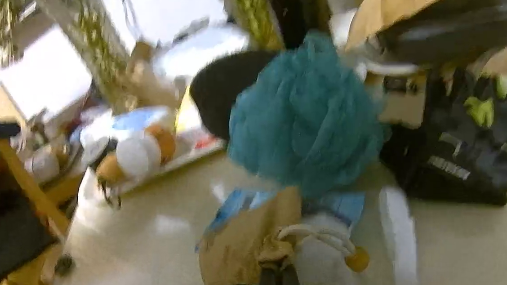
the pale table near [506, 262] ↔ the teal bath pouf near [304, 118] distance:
17.0 cm
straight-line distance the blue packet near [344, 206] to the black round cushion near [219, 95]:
18.8 cm
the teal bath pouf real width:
11.0 cm
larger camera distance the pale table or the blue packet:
The blue packet
